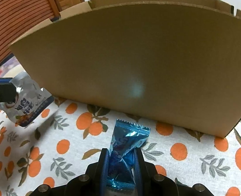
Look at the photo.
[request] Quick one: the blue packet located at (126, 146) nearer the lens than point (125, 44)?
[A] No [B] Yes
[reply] [A] No
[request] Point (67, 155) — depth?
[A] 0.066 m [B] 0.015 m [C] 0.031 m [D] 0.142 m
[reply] [D] 0.142 m
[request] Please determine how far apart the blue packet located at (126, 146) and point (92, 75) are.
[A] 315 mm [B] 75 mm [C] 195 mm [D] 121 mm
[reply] [B] 75 mm
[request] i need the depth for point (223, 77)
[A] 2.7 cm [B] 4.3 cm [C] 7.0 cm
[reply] [C] 7.0 cm
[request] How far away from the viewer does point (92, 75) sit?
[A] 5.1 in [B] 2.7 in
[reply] [A] 5.1 in
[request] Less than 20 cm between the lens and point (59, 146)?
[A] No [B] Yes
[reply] [B] Yes
